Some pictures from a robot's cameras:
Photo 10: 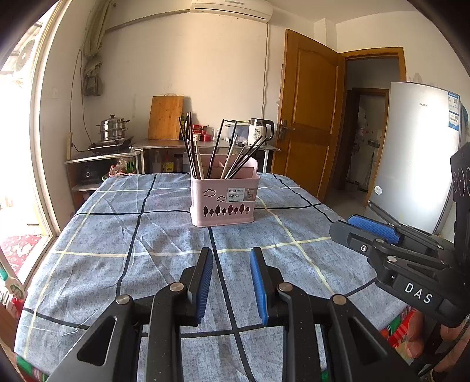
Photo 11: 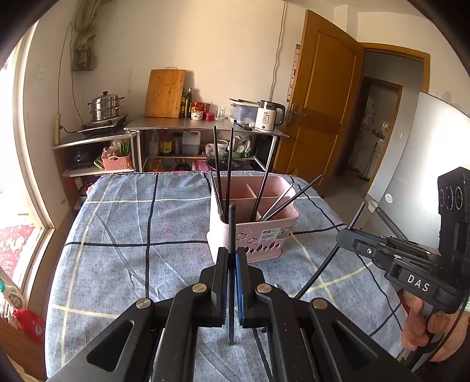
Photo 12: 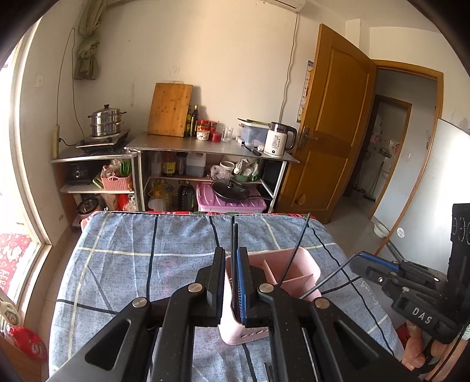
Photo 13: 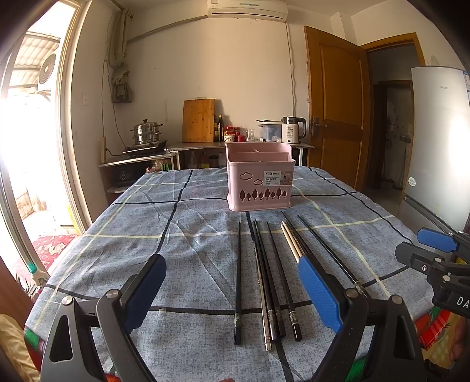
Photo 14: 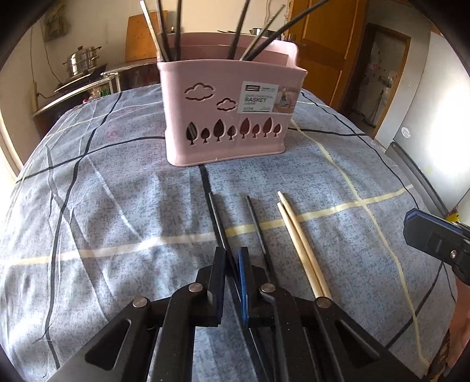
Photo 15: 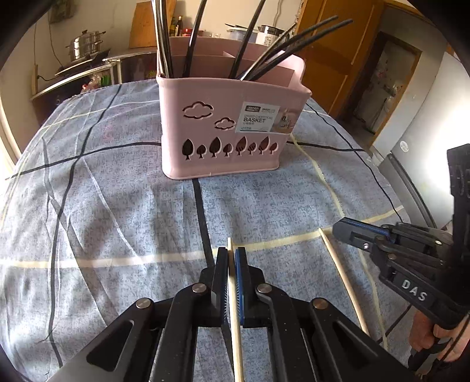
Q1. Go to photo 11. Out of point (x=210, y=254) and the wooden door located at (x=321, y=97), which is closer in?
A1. point (x=210, y=254)

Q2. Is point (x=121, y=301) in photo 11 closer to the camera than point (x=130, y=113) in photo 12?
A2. yes

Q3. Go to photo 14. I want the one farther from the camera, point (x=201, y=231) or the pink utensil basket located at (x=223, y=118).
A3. the pink utensil basket located at (x=223, y=118)

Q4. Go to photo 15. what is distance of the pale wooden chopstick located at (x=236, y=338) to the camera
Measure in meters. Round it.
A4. roughly 0.1 m

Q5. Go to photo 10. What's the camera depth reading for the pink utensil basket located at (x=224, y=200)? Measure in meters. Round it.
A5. roughly 0.4 m

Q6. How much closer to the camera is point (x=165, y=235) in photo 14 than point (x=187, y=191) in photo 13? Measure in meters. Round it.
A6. 0.4 m

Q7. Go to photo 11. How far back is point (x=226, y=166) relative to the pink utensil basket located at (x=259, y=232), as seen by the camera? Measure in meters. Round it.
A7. roughly 1.1 m

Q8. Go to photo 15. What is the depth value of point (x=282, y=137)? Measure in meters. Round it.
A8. roughly 0.2 m

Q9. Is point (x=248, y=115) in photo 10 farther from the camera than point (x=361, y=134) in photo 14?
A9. yes

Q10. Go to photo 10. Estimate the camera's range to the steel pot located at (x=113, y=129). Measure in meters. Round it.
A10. roughly 1.1 m

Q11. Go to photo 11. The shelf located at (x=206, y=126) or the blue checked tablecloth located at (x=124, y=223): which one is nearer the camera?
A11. the blue checked tablecloth

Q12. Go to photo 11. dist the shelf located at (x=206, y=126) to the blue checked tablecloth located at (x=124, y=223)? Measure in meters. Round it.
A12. roughly 1.0 m

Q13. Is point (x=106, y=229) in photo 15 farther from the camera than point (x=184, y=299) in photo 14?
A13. yes

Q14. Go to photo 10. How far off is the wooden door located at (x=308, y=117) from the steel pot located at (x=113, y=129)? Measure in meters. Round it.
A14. roughly 1.8 m

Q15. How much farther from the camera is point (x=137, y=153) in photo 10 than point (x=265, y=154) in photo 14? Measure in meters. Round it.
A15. 1.0 m

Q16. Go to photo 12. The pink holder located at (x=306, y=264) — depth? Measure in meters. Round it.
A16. roughly 0.3 m

